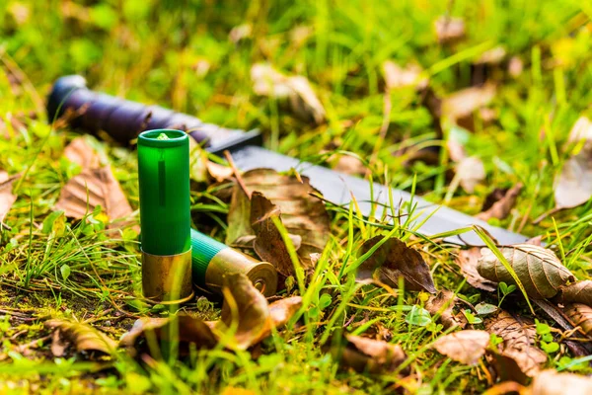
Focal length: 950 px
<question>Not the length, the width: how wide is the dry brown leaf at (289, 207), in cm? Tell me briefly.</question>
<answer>Probably around 4.4 cm.</answer>
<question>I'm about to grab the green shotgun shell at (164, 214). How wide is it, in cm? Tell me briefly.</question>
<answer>Approximately 2.0 cm.</answer>
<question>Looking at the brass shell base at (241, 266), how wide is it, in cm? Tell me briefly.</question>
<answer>It measures about 1.9 cm.</answer>
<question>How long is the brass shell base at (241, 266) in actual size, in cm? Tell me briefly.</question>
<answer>2.9 cm end to end.</answer>
